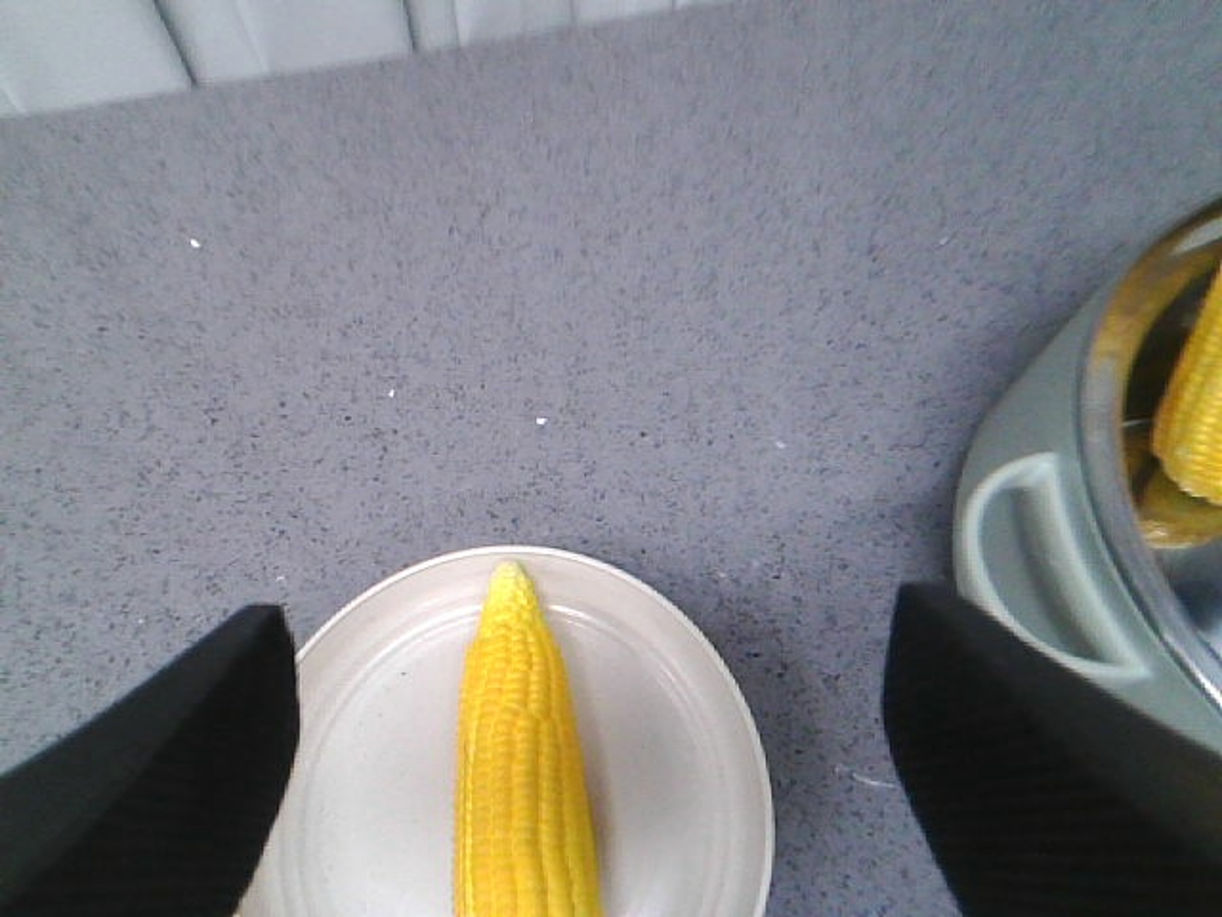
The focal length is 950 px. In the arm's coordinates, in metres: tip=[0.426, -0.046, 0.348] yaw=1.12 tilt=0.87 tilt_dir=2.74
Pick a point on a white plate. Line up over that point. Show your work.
White plate: at (363, 835)
Going straight down, the gripper lands at: (608, 838)
Gap right in the image ≈ -0.092 m
Gap up in the image ≈ 0.001 m
Image right, in the arm's axes = (cos(yaw), sin(yaw)) = (cos(1.12), sin(1.12)) = (0.436, 0.900)
Image up, in the arm's axes = (-sin(yaw), cos(yaw)) = (-0.900, 0.436)
Move = gap right × image right + gap up × image up = -0.092 × (0.436, 0.900) + 0.001 × (-0.900, 0.436) = (-0.041, -0.082) m
Goal = tip + move = (0.426, -0.046) + (-0.041, -0.082) = (0.385, -0.128) m
Distance to move = √((-0.041)² + (-0.082)²) = 0.092 m
Already lined up (within 0.02 m)? 0.092 ≥ 0.02, so no
